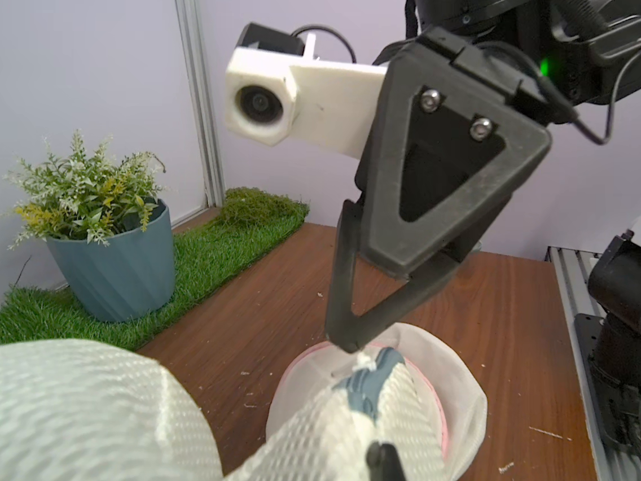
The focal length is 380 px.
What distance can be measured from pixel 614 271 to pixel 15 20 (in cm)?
73.9

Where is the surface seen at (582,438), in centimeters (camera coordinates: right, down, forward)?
(24.8, 17.5, 33.5)

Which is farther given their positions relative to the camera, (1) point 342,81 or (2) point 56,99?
(2) point 56,99

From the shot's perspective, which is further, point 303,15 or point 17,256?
point 303,15

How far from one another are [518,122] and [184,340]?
0.462m

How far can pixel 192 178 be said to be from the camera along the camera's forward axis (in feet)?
2.665

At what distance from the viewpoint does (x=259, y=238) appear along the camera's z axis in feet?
2.234

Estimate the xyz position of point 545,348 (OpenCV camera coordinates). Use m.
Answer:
(0.276, 0.123, 0.436)

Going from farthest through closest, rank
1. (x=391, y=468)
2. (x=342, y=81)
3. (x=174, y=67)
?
(x=174, y=67), (x=342, y=81), (x=391, y=468)

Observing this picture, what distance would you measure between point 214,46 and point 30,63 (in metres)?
0.288

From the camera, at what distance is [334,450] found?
0.077m

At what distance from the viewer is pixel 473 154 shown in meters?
0.132

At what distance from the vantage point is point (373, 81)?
6.48 inches

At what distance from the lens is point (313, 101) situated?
18.2cm

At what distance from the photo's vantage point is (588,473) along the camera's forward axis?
0.308 m

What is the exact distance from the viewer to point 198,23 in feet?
2.349

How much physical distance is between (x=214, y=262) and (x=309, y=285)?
0.523 ft

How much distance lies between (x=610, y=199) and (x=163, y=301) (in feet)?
2.281

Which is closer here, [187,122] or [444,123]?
[444,123]

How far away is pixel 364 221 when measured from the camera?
11.2cm

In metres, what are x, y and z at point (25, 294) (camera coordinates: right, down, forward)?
(-0.379, 0.065, 0.540)

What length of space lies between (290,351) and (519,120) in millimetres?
387

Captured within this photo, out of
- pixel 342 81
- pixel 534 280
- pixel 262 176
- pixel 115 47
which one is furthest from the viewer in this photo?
pixel 262 176
